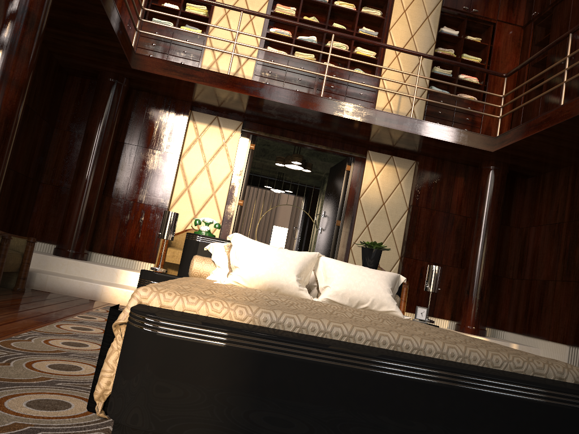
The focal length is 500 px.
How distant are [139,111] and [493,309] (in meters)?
4.60

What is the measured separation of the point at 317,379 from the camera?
1.24 meters

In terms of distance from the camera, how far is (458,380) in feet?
4.21

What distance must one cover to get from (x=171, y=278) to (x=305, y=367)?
1977 millimetres

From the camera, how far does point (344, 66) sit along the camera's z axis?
249 inches

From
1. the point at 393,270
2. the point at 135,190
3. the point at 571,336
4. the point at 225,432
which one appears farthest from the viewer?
the point at 393,270

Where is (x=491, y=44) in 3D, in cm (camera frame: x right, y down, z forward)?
(268, -229, 666)

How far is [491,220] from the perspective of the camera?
551cm

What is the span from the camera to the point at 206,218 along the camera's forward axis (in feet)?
11.5

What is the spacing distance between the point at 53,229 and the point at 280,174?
3461mm

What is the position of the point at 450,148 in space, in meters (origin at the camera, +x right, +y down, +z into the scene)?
(1.75, -0.75, 5.44)

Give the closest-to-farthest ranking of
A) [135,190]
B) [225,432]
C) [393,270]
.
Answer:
[225,432] → [135,190] → [393,270]

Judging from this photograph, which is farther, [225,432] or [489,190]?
[489,190]

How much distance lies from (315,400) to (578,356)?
4540mm

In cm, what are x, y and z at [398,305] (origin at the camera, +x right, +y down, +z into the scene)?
(72, 58, 328)

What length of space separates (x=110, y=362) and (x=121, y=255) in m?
4.13

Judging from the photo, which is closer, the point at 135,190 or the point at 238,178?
the point at 135,190

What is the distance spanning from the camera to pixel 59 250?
4905 mm

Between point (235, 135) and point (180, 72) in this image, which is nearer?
point (180, 72)

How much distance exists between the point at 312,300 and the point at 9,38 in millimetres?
2296

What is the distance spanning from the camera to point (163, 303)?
1443 millimetres

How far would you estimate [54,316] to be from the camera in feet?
9.85

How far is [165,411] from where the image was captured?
46.7 inches
